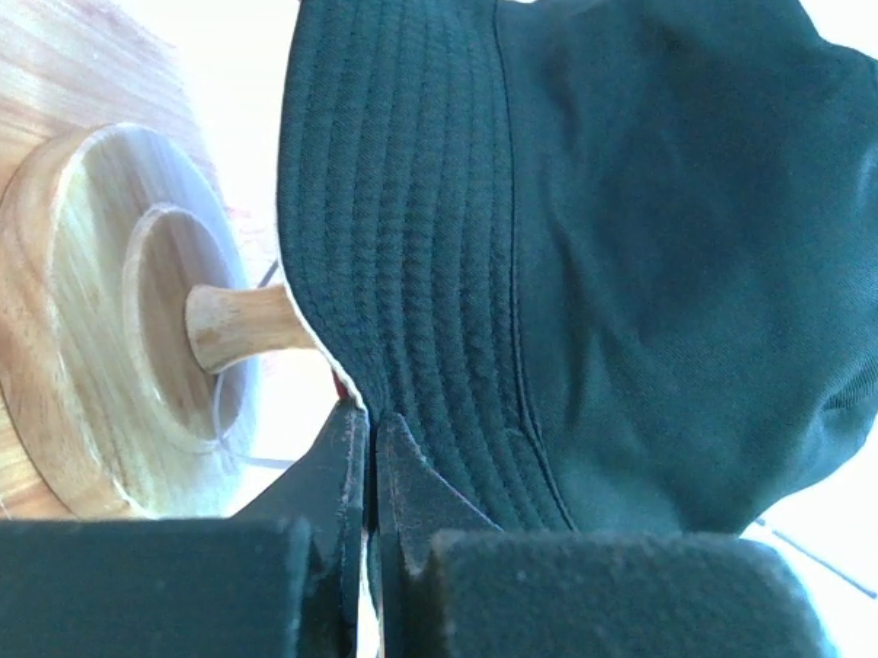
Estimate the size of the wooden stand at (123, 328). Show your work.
Actual size ≈ 13.6 cm
Endpoints: (14, 179), (238, 484)
Size in the image = √((238 - 14)² + (484 - 179)²) = 378 px
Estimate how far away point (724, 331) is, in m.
0.179
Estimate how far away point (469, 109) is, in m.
0.179
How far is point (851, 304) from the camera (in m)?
0.178
